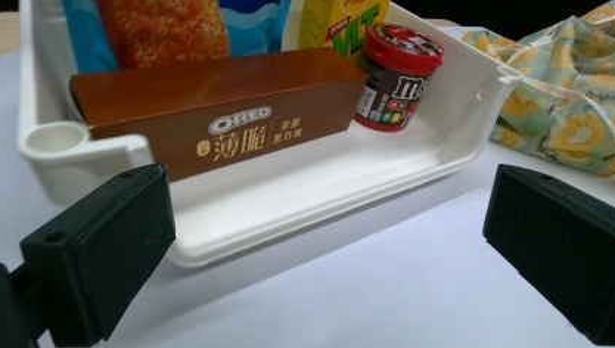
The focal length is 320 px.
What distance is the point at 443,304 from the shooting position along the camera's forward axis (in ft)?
0.587

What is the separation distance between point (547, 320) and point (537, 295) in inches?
0.59

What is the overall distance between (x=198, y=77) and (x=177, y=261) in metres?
0.107

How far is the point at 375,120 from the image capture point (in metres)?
0.282

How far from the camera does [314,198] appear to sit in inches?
8.55

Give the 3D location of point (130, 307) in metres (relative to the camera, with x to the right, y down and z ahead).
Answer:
(-0.081, 0.061, 0.145)

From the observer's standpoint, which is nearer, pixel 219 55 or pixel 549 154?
pixel 219 55

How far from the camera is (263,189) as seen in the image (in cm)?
21.3

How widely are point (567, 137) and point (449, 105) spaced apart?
0.109 m

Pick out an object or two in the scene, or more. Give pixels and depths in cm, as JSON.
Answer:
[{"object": "red lid", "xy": [406, 46], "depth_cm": 24.5}, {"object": "brown Oreo box", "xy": [217, 114], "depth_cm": 18.2}, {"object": "yellow drink carton", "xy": [342, 25], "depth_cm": 27.4}]

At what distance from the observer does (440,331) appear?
16.7cm

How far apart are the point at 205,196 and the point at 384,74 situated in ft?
0.538

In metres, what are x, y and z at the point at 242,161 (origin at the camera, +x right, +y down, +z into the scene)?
(-0.045, -0.009, 0.225)

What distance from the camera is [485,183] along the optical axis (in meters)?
0.266

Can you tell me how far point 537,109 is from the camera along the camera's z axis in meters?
0.281

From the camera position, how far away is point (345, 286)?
0.572 feet

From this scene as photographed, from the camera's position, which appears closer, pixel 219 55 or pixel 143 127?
pixel 143 127

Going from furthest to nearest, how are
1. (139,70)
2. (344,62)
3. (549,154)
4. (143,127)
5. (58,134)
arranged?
(549,154)
(344,62)
(139,70)
(143,127)
(58,134)
